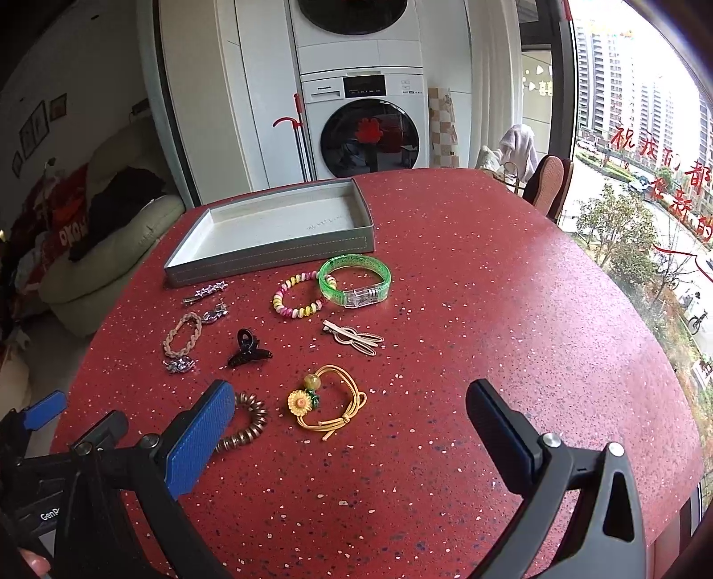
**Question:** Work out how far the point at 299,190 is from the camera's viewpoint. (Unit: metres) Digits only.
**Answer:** 0.471

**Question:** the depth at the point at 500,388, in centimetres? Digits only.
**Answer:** 18.5

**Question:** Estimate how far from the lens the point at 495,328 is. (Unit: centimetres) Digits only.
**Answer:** 22.9

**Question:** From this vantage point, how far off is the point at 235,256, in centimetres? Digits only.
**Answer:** 31.7

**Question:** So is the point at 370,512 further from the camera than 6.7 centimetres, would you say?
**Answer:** yes

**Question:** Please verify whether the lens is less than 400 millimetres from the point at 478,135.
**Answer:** no

